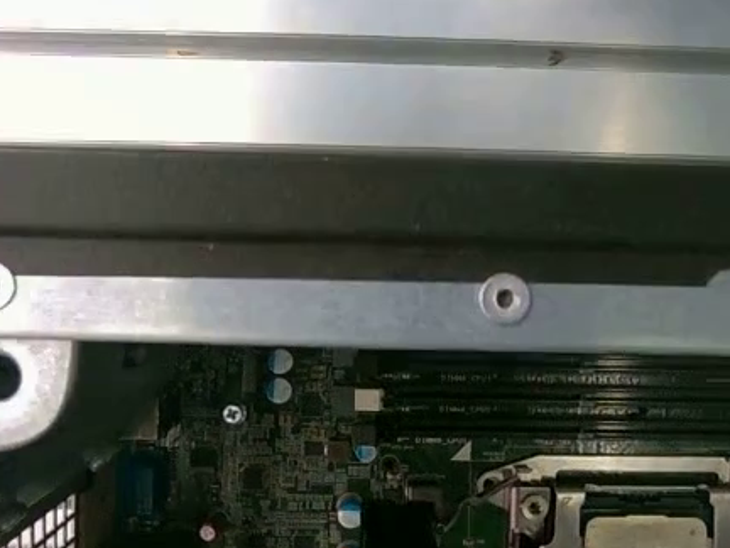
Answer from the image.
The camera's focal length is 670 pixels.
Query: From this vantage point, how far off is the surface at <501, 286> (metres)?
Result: Roughly 0.066 m.
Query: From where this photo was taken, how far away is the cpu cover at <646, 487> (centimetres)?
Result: Roughly 21.1 cm.
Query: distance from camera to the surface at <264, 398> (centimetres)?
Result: Roughly 21.2 cm.
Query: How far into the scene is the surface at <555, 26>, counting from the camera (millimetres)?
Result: Roughly 244 mm.
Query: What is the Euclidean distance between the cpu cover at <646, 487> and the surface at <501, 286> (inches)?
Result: Roughly 7.0 in.
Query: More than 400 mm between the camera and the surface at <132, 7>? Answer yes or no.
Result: No.
